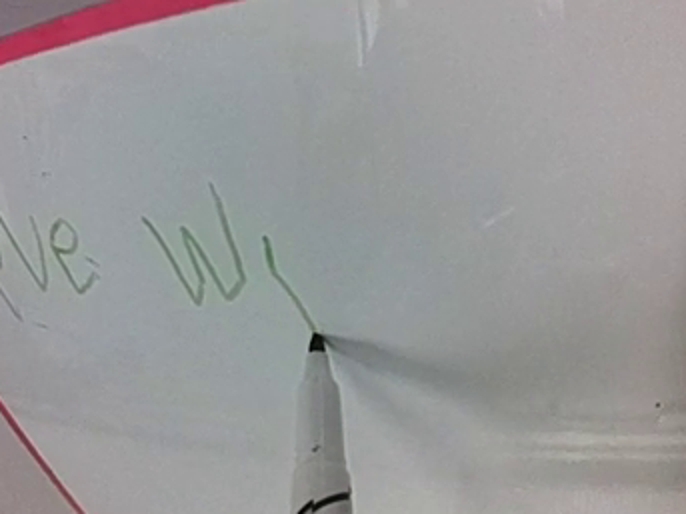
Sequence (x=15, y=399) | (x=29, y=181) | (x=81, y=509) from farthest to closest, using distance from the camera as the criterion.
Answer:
(x=81, y=509) → (x=15, y=399) → (x=29, y=181)

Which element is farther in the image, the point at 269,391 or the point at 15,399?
the point at 15,399

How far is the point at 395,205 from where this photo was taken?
110mm

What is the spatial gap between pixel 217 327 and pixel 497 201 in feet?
0.258

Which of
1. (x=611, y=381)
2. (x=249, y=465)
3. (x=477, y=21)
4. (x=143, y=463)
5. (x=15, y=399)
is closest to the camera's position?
(x=477, y=21)

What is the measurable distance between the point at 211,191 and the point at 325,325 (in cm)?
3.5

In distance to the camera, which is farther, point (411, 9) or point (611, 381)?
point (611, 381)

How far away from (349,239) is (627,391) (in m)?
0.055

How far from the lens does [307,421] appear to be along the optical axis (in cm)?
12.0

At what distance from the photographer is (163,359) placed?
175 mm

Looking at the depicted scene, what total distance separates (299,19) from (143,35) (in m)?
0.033

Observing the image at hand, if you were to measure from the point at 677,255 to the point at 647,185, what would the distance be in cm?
1.2

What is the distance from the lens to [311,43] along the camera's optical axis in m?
0.099

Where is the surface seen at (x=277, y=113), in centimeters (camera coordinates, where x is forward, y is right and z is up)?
(11.1, -1.1, 2.4)

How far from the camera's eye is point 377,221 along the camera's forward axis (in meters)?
0.115

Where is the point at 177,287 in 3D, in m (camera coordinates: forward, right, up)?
(0.153, -0.038, -0.007)

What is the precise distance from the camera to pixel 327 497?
10.2 centimetres

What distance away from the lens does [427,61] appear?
9.3 centimetres

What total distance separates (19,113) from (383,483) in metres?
0.124

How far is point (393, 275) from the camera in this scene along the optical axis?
0.393 ft

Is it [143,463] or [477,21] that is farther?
[143,463]

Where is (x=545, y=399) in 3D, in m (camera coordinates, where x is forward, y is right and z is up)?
(0.120, 0.037, -0.026)

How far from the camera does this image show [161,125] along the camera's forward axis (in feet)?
0.409
